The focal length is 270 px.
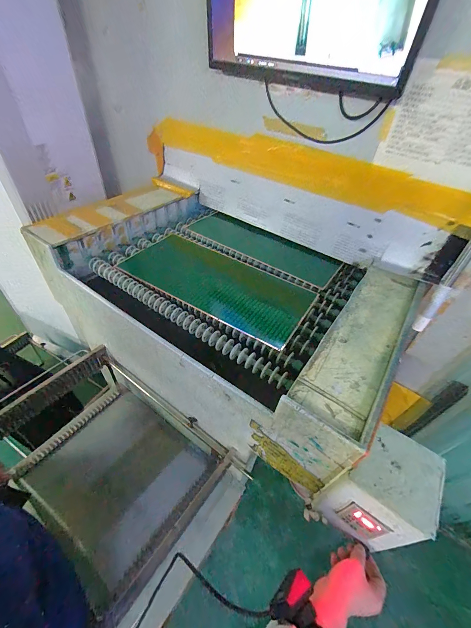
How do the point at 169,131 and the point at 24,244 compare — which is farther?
the point at 24,244

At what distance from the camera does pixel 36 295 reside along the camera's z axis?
140.8cm

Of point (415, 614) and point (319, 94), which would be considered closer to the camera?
point (319, 94)

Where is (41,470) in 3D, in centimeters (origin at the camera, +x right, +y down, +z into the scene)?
(-58.2, 47.3, 79.8)

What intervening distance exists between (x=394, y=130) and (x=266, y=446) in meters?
0.743

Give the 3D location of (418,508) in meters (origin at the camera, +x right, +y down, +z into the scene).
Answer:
(0.264, 0.282, 0.384)

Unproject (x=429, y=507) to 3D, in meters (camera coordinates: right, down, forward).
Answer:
(0.281, 0.282, 0.387)

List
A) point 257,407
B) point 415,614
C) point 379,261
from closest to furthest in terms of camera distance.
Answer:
point 257,407, point 379,261, point 415,614

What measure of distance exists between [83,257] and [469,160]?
963 millimetres

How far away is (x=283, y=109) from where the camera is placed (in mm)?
724

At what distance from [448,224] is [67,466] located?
4.081 ft

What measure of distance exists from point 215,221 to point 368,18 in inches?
25.73

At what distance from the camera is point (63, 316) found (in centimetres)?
149.9

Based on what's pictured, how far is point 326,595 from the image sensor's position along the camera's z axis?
0.378m

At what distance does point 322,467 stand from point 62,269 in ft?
2.515

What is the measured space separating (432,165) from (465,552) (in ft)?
5.055

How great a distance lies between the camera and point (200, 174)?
3.265 ft

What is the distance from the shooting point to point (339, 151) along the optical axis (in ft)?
2.322

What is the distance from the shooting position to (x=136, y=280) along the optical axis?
729mm

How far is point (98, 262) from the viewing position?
772 millimetres

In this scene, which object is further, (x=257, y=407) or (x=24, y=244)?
(x=24, y=244)

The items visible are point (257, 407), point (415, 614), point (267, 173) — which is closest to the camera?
point (257, 407)

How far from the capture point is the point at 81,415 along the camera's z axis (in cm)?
92.8
